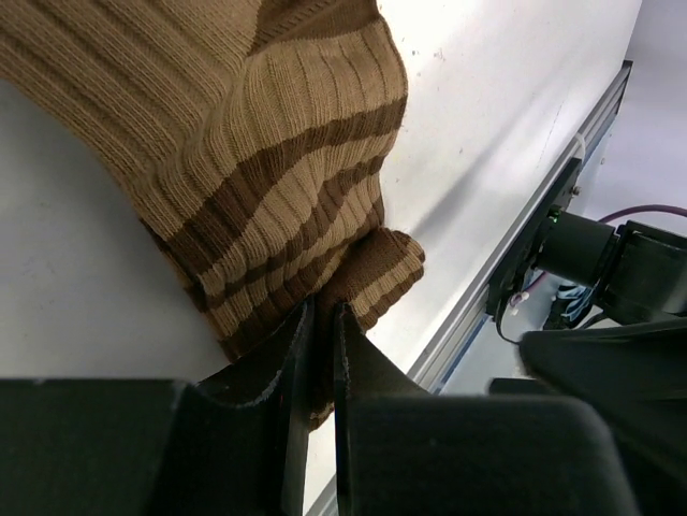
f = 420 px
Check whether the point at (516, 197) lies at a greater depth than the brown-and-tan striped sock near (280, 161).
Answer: yes
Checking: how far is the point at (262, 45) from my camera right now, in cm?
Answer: 8.7 centimetres
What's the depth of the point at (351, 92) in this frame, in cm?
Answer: 10.4 centimetres
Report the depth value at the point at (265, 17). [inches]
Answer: 3.5 inches
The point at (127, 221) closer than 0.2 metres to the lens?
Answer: yes
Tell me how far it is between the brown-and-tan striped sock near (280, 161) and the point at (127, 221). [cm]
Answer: 3.7 centimetres
